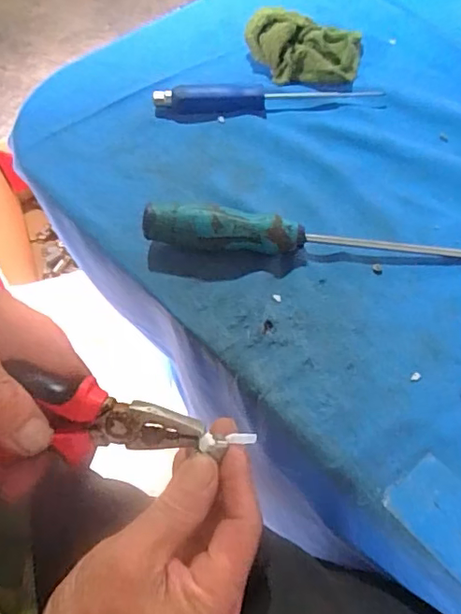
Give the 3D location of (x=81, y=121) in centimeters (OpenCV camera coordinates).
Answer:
(-12.2, -15.3, 45.1)

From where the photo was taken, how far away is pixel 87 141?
0.44 metres

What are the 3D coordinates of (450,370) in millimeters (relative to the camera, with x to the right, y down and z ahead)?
(138, 40, 322)

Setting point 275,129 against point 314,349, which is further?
point 275,129

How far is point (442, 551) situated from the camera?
0.889 ft

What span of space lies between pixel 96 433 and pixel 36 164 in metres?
0.23

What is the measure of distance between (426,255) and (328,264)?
0.07 m

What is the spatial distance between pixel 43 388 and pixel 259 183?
8.57 inches

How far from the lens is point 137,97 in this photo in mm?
464

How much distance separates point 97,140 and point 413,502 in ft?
1.17

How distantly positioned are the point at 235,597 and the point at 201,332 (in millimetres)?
155

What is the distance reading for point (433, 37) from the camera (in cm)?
50.0

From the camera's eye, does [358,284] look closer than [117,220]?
Yes

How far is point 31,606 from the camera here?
30.4 centimetres

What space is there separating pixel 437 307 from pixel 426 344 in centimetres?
3.0

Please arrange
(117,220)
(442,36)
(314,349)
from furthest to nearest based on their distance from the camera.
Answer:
1. (442,36)
2. (117,220)
3. (314,349)

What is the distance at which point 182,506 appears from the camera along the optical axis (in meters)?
0.27

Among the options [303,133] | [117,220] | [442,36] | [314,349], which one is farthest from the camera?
[442,36]

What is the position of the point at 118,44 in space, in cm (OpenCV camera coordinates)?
(-10.4, -24.6, 50.8)

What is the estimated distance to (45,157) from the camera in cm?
43.1

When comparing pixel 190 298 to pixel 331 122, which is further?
pixel 331 122

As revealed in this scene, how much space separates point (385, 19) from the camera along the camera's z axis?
0.51 meters

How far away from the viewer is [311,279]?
36.0 cm
